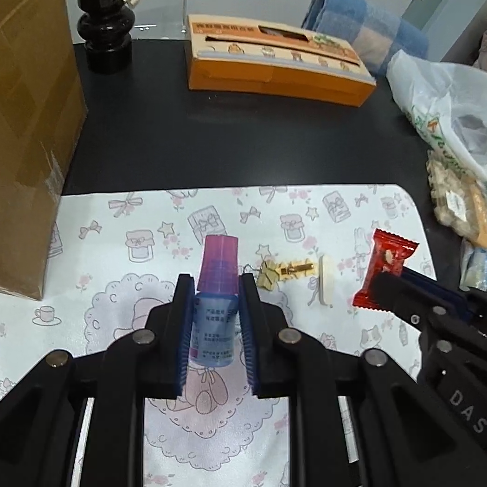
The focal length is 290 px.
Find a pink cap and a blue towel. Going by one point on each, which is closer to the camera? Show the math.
Pink cap: at (217, 277), depth ≈ 12.5 cm
Blue towel: at (374, 32), depth ≈ 56.6 cm
Comparison: 12.5 < 56.6
Closer to the camera: pink cap
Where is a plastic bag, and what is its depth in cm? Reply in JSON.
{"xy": [446, 101], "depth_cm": 45.7}
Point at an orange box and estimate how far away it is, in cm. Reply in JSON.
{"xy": [235, 55], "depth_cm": 37.1}
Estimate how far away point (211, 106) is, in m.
0.411
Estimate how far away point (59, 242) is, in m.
0.295
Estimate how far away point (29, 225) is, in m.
0.243
